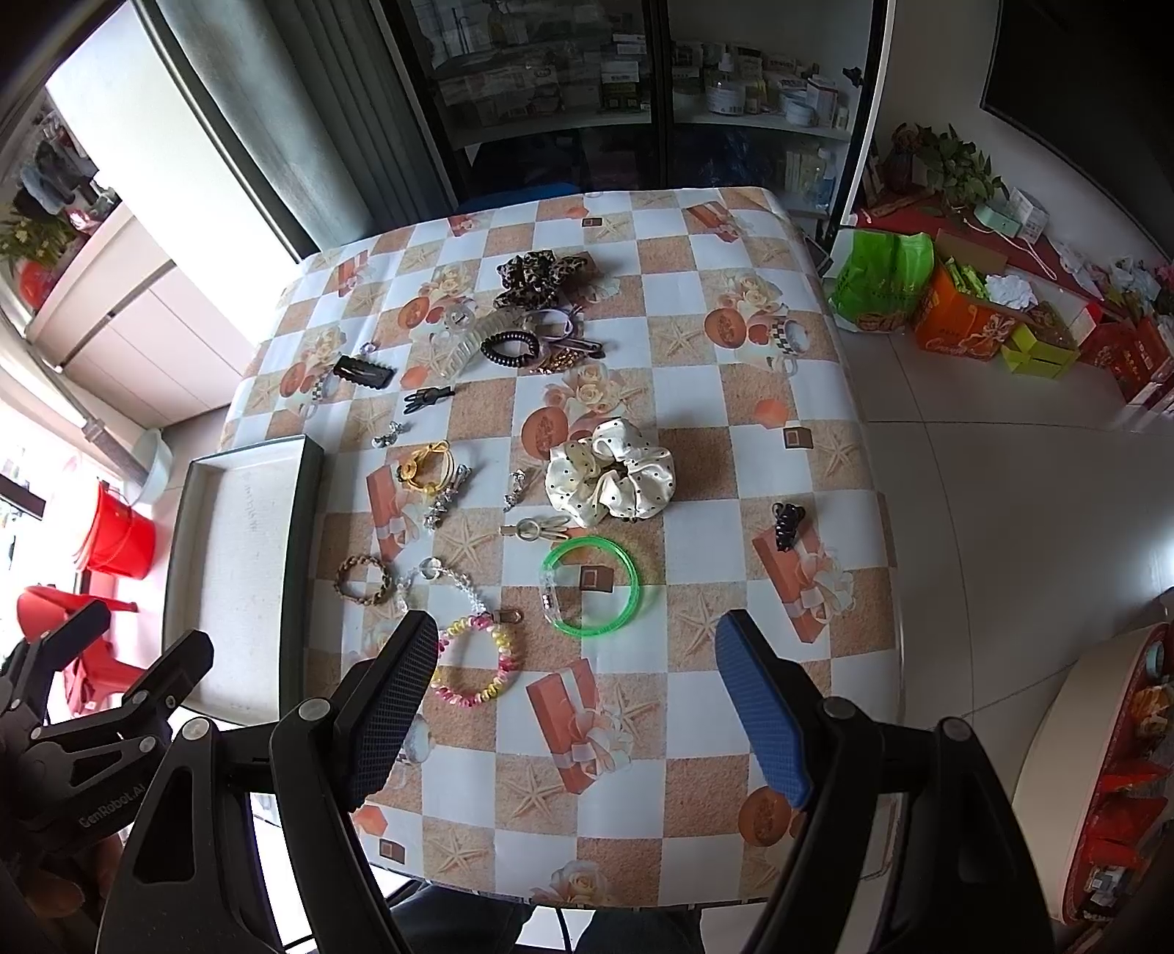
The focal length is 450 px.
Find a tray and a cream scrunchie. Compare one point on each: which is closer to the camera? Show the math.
Tray: pixel (238, 571), depth: about 38.0 cm
Cream scrunchie: pixel (588, 492), depth: about 33.8 cm
Compare the depths: 33.8 < 38.0
Answer: cream scrunchie
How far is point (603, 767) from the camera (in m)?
0.288
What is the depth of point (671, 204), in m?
0.486
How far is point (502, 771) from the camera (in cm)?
29.5
